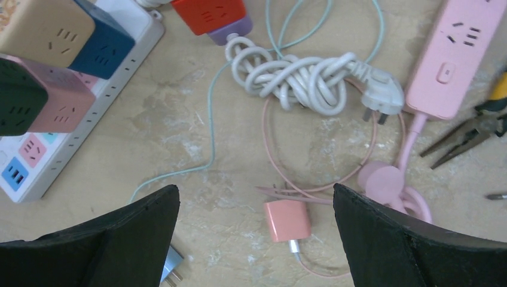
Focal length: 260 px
Q1. Need to move the gripper toward the yellow cube socket seen at (46,26) — which way sideways should it go?
A1. left

Q2. Which horizontal direction, as seen in the wrist camera image, should the pink charger seen at (71,98) be moved so it's aligned with the gripper?
A2. right

Q3. Please state whether the yellow cube socket seen at (46,26) is down or up from the pink charger seen at (71,98) in the image frame.
A3. up

